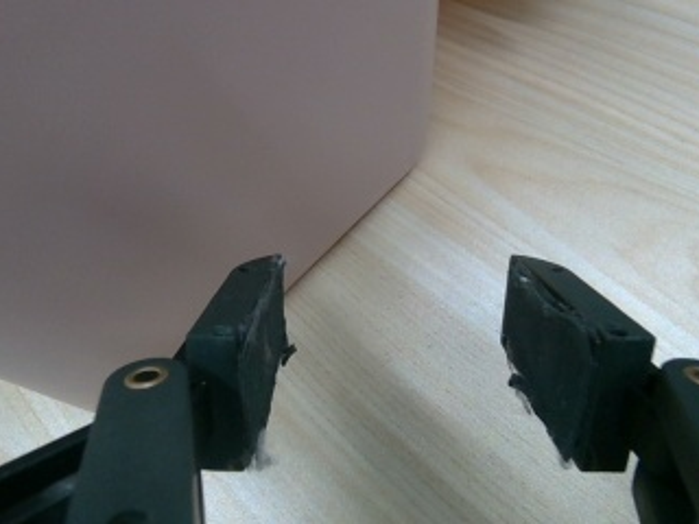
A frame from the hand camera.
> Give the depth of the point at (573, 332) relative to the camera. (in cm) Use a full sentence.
In this image, the depth of the point at (573, 332) is roughly 7.3 centimeters.
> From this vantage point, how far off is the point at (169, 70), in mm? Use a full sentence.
Along the camera's viewing axis, the point at (169, 70) is 79 millimeters out.
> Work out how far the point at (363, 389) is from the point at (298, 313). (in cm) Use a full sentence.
The point at (298, 313) lies at a distance from the point at (363, 389) of about 3.3 centimeters.
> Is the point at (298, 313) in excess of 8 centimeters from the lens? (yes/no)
Yes.
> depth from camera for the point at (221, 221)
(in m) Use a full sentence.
From the viewpoint of this photo, the point at (221, 221) is 0.103 meters away.
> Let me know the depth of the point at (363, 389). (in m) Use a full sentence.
The point at (363, 389) appears at a camera distance of 0.139 meters.
